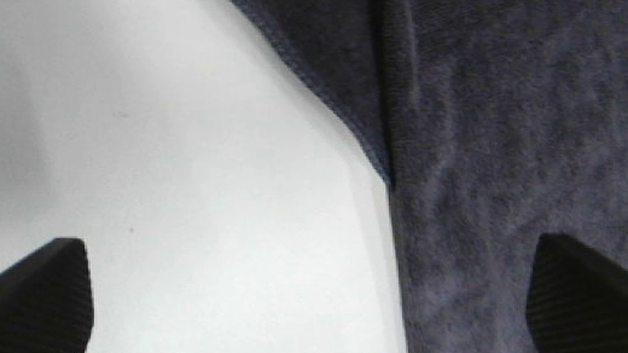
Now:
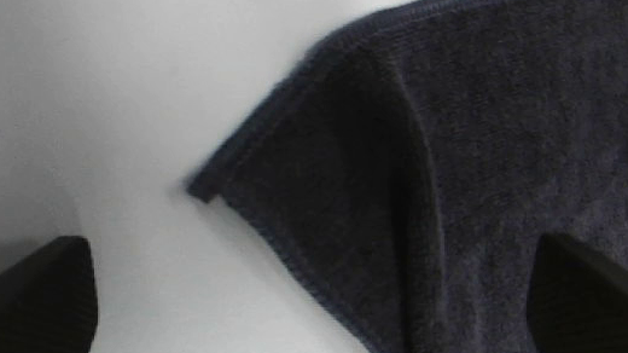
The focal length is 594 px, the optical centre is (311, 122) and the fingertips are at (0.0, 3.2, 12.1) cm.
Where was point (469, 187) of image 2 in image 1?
[440, 3]
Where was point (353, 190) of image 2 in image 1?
out of view
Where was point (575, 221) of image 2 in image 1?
[543, 45]
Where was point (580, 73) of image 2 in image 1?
out of view
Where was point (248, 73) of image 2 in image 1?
out of view
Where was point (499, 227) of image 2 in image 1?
[470, 42]
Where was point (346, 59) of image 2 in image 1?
out of view
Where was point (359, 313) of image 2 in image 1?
[342, 100]
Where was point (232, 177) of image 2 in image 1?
out of view
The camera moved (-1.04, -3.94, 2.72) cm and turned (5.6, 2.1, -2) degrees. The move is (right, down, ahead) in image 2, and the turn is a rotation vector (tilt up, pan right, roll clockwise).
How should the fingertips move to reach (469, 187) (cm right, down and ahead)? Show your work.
Match in image 1: (440, 3)
Lens distortion: small
With the camera's turn undone = (440, 3) rotated by (-5.6, -2.1, 2) degrees = (419, 67)
Disparity in y = 67 - 187 = -120 px
Pixels from centre = 67 - 122 = -55 px
Depth = (focal length * move down - pixels from centre * move ahead) / disparity = (594 * (-3.94) - (-55) * 2.72) / (-120) = (-2340.36 - (-149.6)) / (-120) = -2190.76 / (-120) = 18.3 cm
Right of the camera = (x - centre x) * depth / focal length = (469 - 311) * 18.3 / 594 = 4.9 cm
Down from the camera = (y - centre y) * depth / focal length = (187 - 122) * 18.3 / 594 = 2.0 cm
From the fingertips = (right, down, depth) - fingertips = (4.9, 2.0, 18.3) - (0.0, 3.2, 12.1) = (4.9, -1.2, 6.2) cm
Would closing now pinch that exact spot? no
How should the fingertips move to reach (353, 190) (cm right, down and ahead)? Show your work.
Match in image 1: out of view, so can't triangulate
Depth by eye ≈ 15.8 cm
Right of the camera = (x - centre x) * depth / focal length = (353 - 311) * 15.8 / 594 = 1.1 cm
Down from the camera = (y - centre y) * depth / focal length = (190 - 122) * 15.8 / 594 = 1.8 cm
From the fingertips = (right, down, depth) - fingertips = (1.1, 1.8, 15.8) - (0.0, 3.2, 12.1) = (1.1, -1.4, 3.7) cm
Would closing now pinch that exact spot? no
